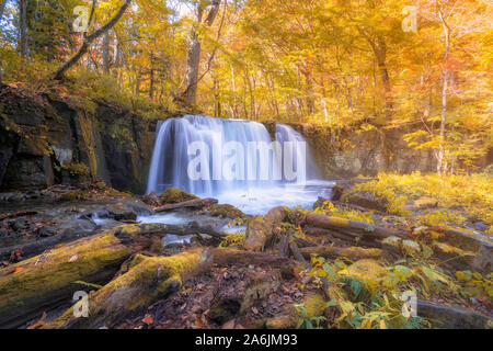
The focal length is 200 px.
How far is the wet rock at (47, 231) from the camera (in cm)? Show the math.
Edge pixels: (37, 233), (56, 231)
Real span ≈ 37.1 cm
Span in pixels = √((56 − 37)² + (233 − 231)²) = 19 px
Distance from the camera = focal length × real span / span in pixels = 200 × 37.1 / 19 = 390.5 cm
